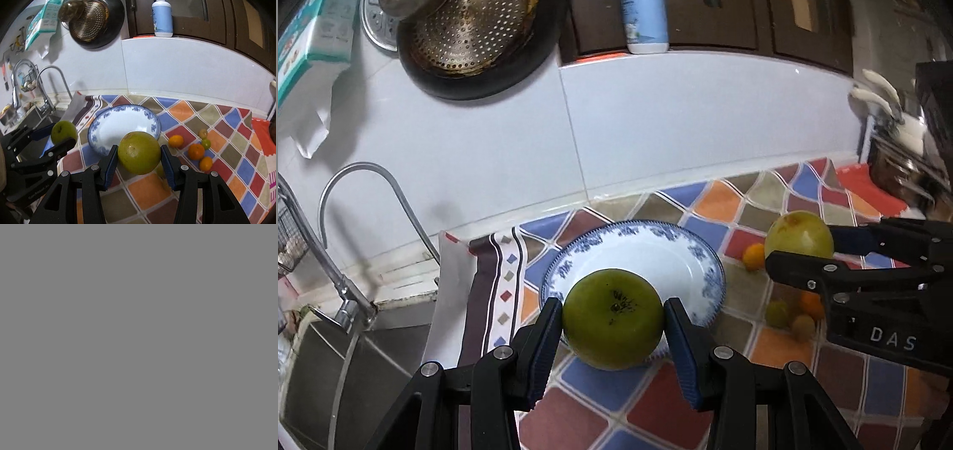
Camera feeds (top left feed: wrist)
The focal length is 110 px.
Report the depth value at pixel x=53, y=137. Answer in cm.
It's roughly 12 centimeters from the lens.

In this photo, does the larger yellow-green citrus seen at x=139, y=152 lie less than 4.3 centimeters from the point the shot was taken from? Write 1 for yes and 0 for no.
0

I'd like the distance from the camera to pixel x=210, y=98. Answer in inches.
13 inches, roughly.

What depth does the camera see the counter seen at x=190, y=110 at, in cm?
33 centimeters, roughly.

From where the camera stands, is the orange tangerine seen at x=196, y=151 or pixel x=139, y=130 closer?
It's the orange tangerine seen at x=196, y=151.

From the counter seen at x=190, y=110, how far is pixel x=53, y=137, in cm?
About 37 centimeters.

